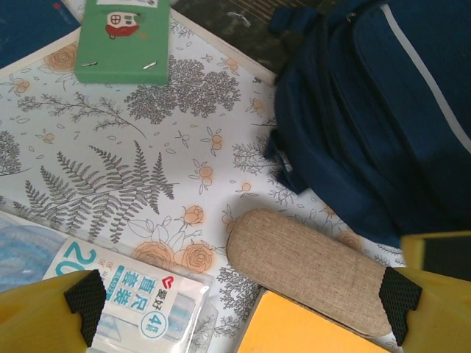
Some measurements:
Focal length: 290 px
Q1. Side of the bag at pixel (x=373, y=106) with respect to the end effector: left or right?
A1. right

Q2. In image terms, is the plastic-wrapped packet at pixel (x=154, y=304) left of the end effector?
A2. Yes.

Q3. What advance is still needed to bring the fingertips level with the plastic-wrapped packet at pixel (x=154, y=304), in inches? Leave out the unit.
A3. 4.0

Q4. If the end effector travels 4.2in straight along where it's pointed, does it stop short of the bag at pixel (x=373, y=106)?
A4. Yes.

